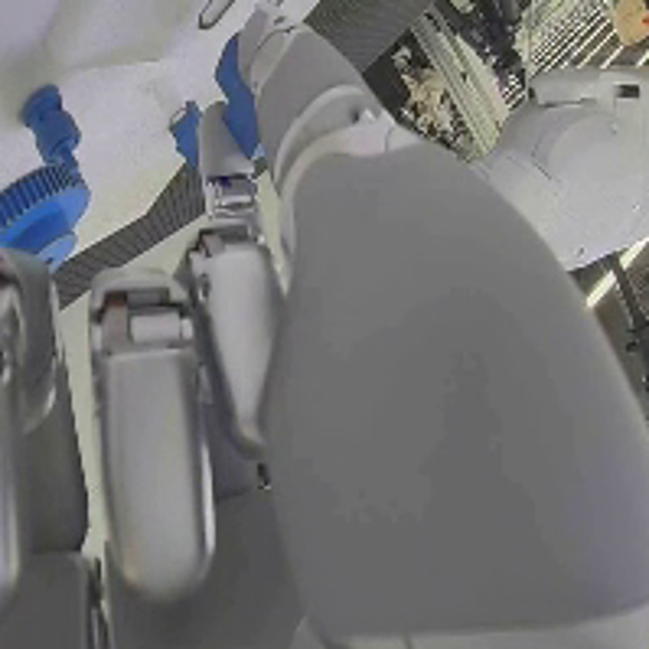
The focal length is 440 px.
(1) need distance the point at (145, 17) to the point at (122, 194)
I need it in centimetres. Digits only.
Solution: 15.6
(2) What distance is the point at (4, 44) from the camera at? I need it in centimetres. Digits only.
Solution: 8.0
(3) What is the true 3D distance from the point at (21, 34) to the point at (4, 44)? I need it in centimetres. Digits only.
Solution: 0.5
